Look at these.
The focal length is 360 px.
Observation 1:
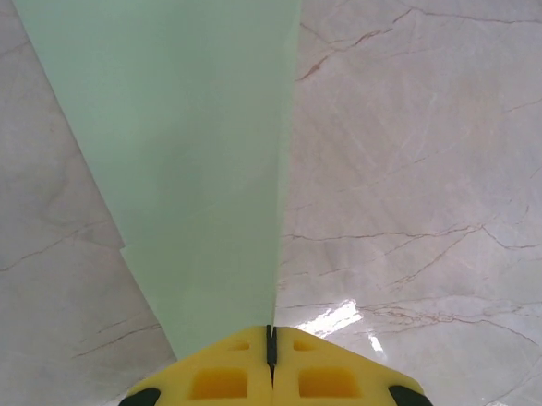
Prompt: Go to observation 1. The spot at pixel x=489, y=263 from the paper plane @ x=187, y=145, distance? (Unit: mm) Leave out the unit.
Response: 124

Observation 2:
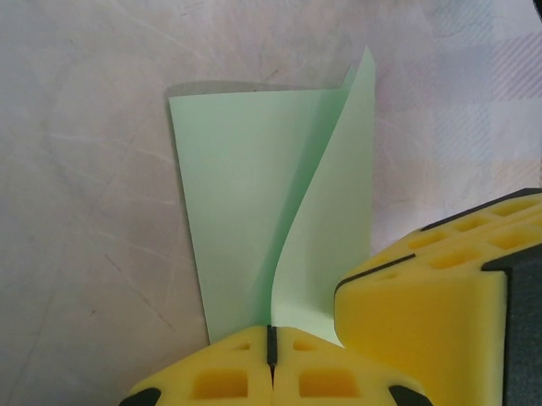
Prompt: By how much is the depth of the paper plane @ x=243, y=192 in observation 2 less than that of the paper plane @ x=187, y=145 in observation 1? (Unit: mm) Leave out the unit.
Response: 23

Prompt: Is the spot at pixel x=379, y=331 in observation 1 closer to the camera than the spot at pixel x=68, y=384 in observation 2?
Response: no

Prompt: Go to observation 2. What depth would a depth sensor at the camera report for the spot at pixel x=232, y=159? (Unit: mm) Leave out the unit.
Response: 86

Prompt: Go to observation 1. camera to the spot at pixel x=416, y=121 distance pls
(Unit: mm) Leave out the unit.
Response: 133

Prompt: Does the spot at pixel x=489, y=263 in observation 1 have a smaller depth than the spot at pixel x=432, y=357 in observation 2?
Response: no

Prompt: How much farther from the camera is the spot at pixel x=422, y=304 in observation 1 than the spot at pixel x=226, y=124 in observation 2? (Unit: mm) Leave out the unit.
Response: 50

